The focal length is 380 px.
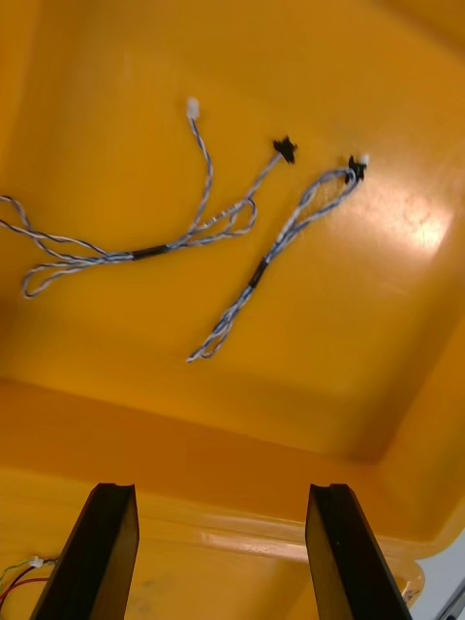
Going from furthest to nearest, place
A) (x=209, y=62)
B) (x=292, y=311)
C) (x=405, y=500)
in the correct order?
(x=405, y=500), (x=292, y=311), (x=209, y=62)

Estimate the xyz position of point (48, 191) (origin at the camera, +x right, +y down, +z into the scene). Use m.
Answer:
(-0.093, -0.063, 0.201)

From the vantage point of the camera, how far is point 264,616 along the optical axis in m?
0.340

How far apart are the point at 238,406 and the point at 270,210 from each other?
0.132 m

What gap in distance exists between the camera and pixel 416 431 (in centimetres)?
28.1

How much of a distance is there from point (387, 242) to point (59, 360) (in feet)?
0.710

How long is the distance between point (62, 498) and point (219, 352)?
0.118 m

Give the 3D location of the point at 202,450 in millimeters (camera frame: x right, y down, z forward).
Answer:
(-13, 90, 242)

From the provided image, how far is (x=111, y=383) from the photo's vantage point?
0.242m

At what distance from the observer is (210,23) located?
188 mm

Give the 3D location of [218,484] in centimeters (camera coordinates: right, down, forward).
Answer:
(-0.3, 10.2, 22.2)

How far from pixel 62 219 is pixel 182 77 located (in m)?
0.097

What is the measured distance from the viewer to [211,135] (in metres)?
0.204

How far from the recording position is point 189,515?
0.205 m

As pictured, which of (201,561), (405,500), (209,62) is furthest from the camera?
(201,561)

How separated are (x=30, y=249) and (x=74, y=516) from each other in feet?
0.468

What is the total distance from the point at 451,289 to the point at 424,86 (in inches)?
5.07

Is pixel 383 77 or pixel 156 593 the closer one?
pixel 383 77

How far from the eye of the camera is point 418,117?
8.64 inches

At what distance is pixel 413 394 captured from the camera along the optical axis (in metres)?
0.284

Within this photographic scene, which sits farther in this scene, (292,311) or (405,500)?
(405,500)

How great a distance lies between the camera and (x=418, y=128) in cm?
22.1

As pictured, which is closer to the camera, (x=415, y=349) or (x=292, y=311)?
(x=292, y=311)
